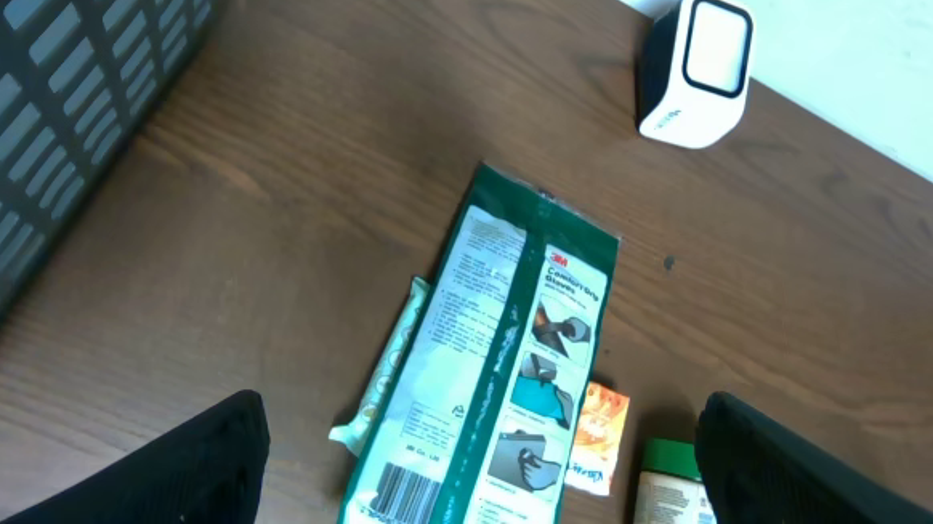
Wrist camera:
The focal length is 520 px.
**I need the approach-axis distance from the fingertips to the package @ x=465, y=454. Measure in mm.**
~164 mm

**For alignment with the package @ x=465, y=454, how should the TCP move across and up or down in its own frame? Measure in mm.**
left 7 mm / down 197 mm

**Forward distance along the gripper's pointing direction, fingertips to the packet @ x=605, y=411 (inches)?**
~8.8 in

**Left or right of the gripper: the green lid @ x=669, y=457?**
right

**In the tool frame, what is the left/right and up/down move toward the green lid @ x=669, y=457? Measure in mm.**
right 141 mm / down 241 mm

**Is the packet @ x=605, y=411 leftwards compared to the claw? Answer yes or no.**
no

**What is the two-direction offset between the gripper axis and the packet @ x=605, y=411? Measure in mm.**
right 96 mm / down 218 mm

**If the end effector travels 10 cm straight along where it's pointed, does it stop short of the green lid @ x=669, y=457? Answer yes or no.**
yes

